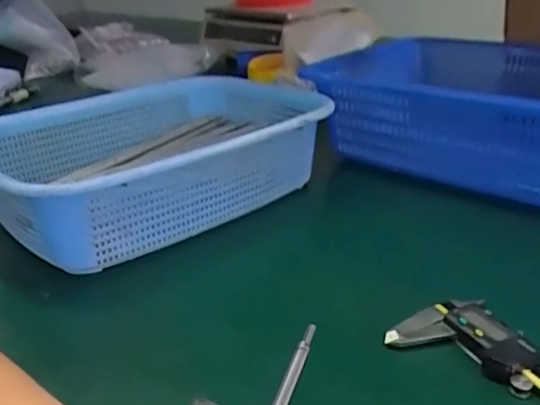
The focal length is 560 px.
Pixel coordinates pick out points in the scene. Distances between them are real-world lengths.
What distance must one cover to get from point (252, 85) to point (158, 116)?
0.369 ft

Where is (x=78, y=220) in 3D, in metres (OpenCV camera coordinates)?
(-0.141, 0.013, 0.409)

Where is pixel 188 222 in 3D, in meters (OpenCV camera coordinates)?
(-0.070, 0.018, 0.484)

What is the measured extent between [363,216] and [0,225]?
1.186 ft

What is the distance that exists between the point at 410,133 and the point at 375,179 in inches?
2.72

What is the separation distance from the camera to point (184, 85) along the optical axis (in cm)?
61.9

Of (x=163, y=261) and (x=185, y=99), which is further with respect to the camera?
(x=185, y=99)

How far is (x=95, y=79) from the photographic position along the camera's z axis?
934mm

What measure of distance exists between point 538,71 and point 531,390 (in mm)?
461

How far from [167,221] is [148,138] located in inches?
6.31

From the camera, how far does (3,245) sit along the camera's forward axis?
1.594 ft

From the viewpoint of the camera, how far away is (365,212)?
24.02 inches

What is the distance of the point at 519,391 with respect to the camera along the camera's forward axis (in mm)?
323

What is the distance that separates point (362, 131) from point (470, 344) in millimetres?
297

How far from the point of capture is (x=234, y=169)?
0.48 metres

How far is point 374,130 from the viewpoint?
1.926 ft

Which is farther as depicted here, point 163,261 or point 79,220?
point 163,261

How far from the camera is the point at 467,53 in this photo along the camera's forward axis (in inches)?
26.71

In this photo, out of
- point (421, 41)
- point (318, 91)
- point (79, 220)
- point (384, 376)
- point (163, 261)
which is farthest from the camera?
point (421, 41)

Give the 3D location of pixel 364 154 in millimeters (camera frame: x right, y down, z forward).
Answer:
(104, -53, 628)

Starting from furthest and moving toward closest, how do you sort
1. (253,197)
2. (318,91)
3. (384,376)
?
(318,91)
(253,197)
(384,376)

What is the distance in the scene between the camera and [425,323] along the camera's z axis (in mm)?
375

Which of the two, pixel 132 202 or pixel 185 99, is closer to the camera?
pixel 132 202
